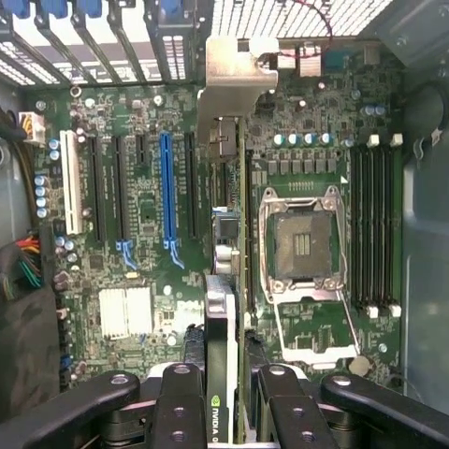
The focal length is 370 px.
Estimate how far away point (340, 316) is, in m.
0.334
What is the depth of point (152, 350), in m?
0.334
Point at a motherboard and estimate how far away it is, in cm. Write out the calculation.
Location: (136, 201)
Edge pixels: (38, 215), (400, 215)
Span in the image = 400 - 38 = 362 px
Actual span ≈ 31.6 cm
Depth = focal length · actual span / span in the image = 370 · 31.6 / 362 = 32.3 cm
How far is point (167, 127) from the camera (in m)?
0.316
